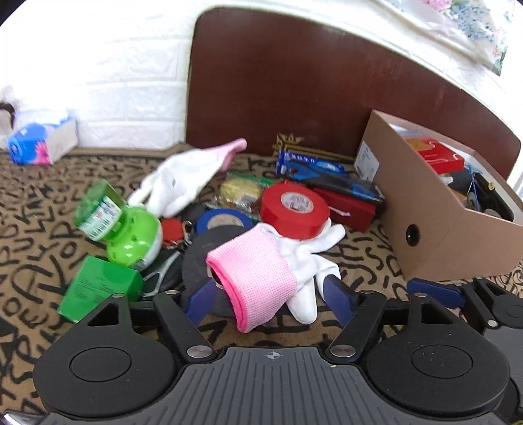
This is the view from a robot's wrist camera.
1. Find the true width of the red tape roll at pixel [295, 210].
(a) 47 mm
(b) 70 mm
b
2. For this image, determine the depth of the brown cardboard box.
(a) 207 mm
(b) 111 mm
a
3. How far is the red tape roll at pixel [295, 210] from where the picture was taken?
(a) 151 mm
(b) 251 mm
b
